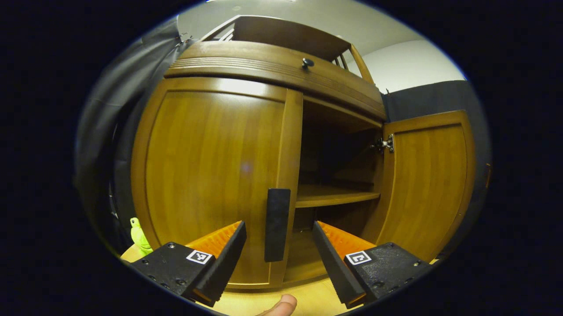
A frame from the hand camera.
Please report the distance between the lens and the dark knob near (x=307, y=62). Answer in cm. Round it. 22 centimetres
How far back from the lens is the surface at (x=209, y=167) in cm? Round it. 17 centimetres
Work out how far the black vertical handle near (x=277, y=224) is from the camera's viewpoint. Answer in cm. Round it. 17 centimetres
